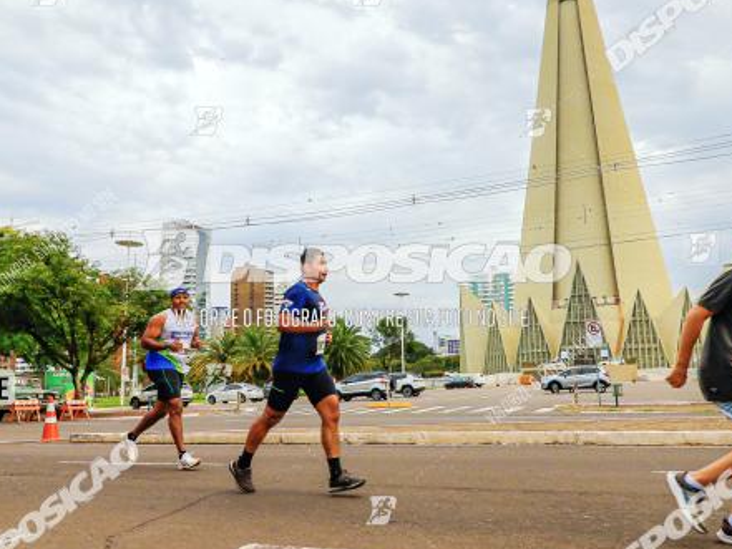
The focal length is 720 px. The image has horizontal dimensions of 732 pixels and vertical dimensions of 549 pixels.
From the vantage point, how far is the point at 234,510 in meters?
5.50

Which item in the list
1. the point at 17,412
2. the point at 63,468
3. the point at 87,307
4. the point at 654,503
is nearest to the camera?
the point at 654,503

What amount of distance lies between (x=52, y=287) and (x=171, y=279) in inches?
377

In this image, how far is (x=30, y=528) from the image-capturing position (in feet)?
16.2

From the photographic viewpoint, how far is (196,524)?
4.95 m

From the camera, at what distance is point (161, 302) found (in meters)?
35.7

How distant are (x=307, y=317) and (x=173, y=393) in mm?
2847

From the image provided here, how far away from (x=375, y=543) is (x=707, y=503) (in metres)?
2.11

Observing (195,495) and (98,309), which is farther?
(98,309)

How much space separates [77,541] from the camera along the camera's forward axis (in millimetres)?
4541

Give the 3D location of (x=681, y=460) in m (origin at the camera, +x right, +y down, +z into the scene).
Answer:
(3.72, 2.20, 8.41)

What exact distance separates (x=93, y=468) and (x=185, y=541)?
4.31 meters

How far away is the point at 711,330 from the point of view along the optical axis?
14.4 feet

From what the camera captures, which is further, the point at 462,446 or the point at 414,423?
the point at 414,423

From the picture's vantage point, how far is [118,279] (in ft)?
125

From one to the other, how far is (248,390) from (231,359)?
10.1 metres

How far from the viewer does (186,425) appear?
19561 millimetres

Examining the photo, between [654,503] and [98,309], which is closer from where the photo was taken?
[654,503]

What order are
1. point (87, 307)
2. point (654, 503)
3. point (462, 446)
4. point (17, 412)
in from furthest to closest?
1. point (87, 307)
2. point (17, 412)
3. point (462, 446)
4. point (654, 503)

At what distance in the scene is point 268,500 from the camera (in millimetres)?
5912

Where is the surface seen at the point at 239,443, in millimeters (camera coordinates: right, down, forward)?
(-2156, 2902, 12218)

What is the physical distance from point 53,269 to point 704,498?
32580 millimetres

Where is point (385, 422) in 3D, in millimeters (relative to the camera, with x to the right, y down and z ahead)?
(594, 4467, 21526)
